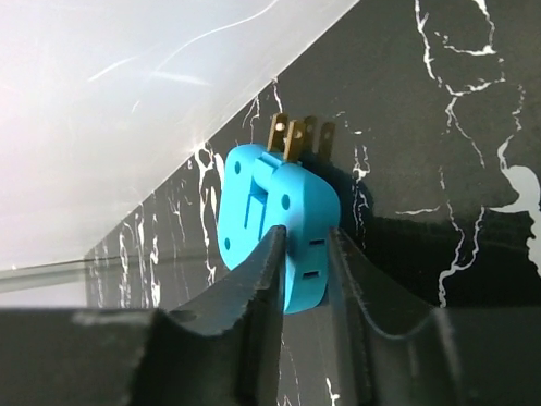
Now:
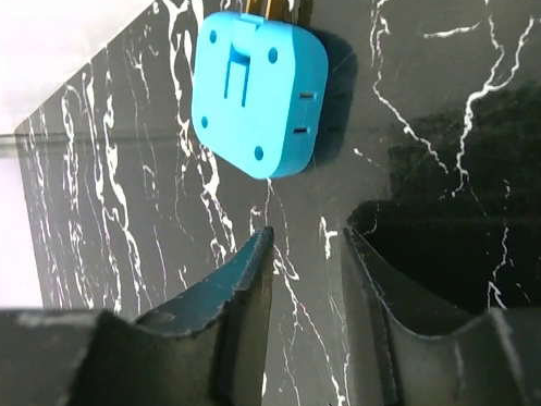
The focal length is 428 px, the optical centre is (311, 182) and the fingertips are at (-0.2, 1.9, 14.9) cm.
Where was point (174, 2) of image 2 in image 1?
[203, 161]
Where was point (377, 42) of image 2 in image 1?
[359, 214]
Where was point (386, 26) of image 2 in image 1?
[365, 201]
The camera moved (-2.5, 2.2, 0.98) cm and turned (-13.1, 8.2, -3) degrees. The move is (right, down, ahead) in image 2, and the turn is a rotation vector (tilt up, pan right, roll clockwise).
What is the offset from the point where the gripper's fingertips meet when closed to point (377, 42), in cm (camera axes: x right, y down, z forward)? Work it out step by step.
In image 1: (359, 214)
Lens distortion: small
With the camera's turn undone = (359, 214) rotated by (13.1, -8.2, 3) degrees = (298, 116)
Parallax in x = 298 − 377 = -79 px
Pixels from centre = 298 − 311 = -13 px
Depth = (focal length × move right − pixels from centre × move ahead) / parallax = (428 × (-2.5) − (-13) × 0.98) / (-79) = (-1070 − (-12.74)) / (-79) = -1057.26 / (-79) = 13.4 cm
Right of the camera = (x − centre x) × depth / focal length = (377 − 311) × 13.4 / 428 = 2.1 cm
Down from the camera = (y − centre y) × depth / focal length = (42 − 182) × 13.4 / 428 = -4.4 cm
Offset = (right, down, depth) − fingertips = (2.1, -4.4, 13.4) − (-0.2, 1.9, 14.9) = (2.3, -6.3, -1.5) cm
Between the fingers? no
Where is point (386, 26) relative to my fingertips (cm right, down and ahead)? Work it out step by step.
In image 1: (365, 201)
Lens distortion: small
With the camera's turn undone = (365, 201) rotated by (13.1, -8.2, 3) degrees = (305, 104)
Parallax in x = 305 − 386 = -81 px
Pixels from centre = 305 − 311 = -6 px
Depth = (focal length × move right − pixels from centre × move ahead) / parallax = (428 × (-2.5) − (-6) × 0.98) / (-81) = (-1070 − (-5.88)) / (-81) = -1064.12 / (-81) = 13.1 cm
Right of the camera = (x − centre x) × depth / focal length = (386 − 311) × 13.1 / 428 = 2.3 cm
Down from the camera = (y − centre y) × depth / focal length = (26 − 182) × 13.1 / 428 = -4.8 cm
Offset = (right, down, depth) − fingertips = (2.3, -4.8, 13.1) − (-0.2, 1.9, 14.9) = (2.5, -6.7, -1.8) cm
Between the fingers? no
